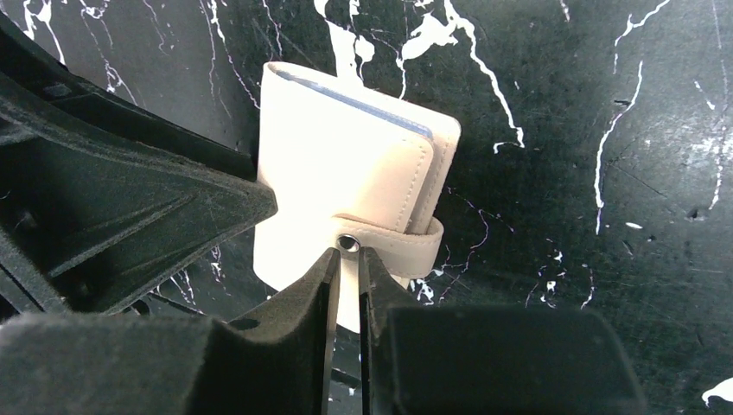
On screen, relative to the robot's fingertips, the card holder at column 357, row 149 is higher.
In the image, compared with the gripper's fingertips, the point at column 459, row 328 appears lower.
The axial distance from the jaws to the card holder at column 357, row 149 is 2.0 cm.
